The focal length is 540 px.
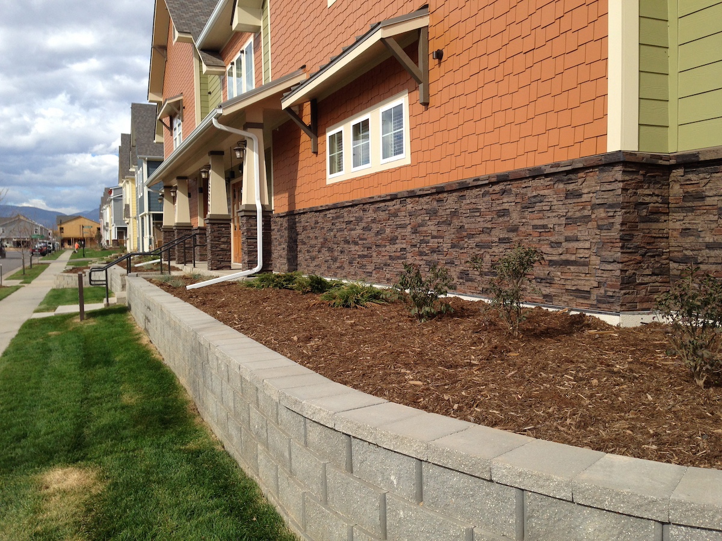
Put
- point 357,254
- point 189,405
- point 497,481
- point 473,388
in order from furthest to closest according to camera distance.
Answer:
point 357,254 > point 189,405 > point 473,388 > point 497,481

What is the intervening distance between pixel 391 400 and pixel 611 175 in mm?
2854

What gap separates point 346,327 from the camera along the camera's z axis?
5445 millimetres

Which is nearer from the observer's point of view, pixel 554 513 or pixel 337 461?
pixel 554 513

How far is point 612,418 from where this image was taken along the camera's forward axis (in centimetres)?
275

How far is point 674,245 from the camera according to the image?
15.5ft

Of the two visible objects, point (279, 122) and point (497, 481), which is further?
point (279, 122)

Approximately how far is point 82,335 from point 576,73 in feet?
29.3

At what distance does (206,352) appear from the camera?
16.1 feet

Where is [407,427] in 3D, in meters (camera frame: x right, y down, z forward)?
(0.21, 0.73, 2.52)

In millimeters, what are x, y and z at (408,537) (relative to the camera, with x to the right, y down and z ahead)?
(209, 1168, 2359)

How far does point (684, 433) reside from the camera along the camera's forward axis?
8.17ft

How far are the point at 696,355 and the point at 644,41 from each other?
3042 mm

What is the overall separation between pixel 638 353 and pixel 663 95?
2459 millimetres

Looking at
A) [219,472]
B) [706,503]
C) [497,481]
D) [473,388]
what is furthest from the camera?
[219,472]

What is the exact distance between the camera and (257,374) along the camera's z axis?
365cm

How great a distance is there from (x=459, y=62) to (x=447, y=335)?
3762 millimetres

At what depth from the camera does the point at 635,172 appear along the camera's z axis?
15.1 feet

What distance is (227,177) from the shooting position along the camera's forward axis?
57.8ft

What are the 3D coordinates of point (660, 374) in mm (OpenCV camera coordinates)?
(1807, 625, 3256)

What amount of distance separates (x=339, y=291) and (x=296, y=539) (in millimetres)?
3848

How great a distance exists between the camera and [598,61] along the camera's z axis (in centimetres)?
483

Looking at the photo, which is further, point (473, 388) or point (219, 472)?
point (219, 472)
